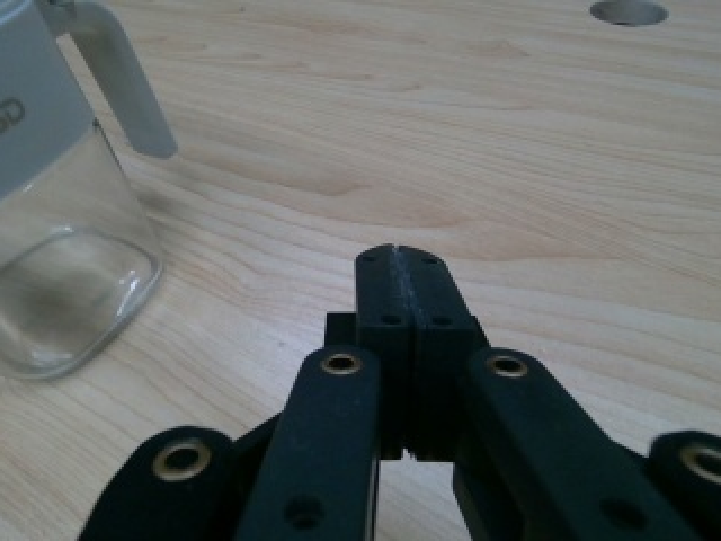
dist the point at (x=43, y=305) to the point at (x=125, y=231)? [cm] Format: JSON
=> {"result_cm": 4.4}
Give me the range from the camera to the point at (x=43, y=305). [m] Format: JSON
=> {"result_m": 0.199}
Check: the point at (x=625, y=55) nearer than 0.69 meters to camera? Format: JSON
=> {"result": true}
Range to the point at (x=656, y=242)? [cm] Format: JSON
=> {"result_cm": 20.2}
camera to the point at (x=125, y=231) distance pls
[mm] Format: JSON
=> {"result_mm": 215}
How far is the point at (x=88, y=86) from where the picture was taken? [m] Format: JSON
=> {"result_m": 0.327}
